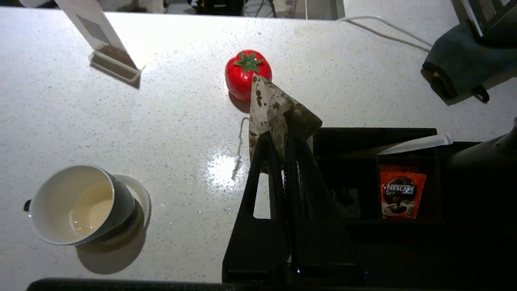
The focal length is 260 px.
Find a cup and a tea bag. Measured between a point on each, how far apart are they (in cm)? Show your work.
Cup: pixel (83, 202), depth ~ 34.7 cm
Tea bag: pixel (275, 108), depth ~ 11.4 cm
Gap across the image ~ 26.2 cm
Depth gap = 34.7 - 11.4 = 23.3 cm
Total distance = sqrt(gap across the image**2 + depth gap**2) = sqrt(26.2**2 + 23.3**2) = 35.1 cm
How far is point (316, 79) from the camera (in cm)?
47.2
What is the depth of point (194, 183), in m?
0.40
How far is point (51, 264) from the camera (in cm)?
35.4
